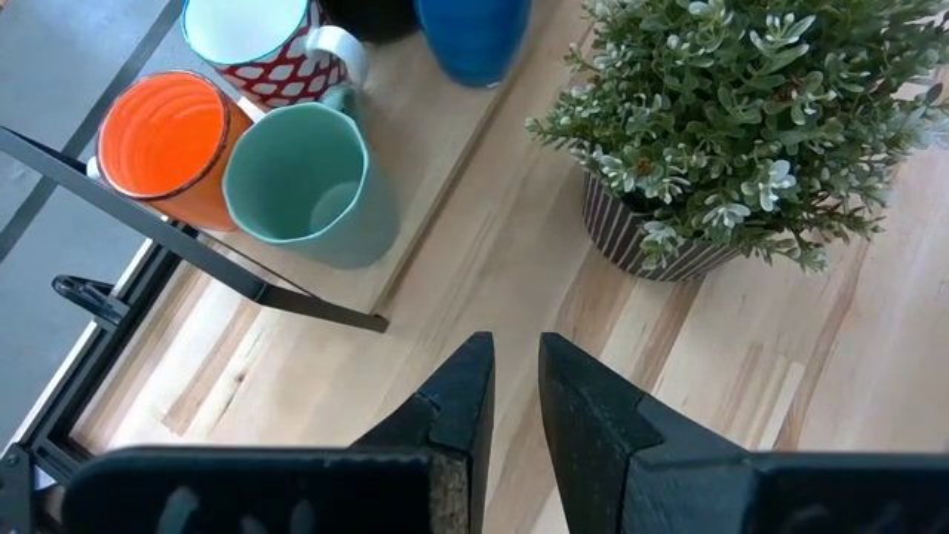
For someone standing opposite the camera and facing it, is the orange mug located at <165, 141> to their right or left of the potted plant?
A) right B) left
A) right
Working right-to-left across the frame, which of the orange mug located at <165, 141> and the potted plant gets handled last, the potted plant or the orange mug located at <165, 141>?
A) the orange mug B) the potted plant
A) the orange mug
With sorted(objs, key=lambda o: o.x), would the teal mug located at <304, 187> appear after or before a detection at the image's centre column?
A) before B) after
A) before
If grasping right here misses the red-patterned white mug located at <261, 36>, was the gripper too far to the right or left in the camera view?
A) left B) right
B) right
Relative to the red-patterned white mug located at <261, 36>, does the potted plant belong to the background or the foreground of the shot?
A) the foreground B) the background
A) the foreground
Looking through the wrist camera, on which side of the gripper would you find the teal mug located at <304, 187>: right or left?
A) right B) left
B) left
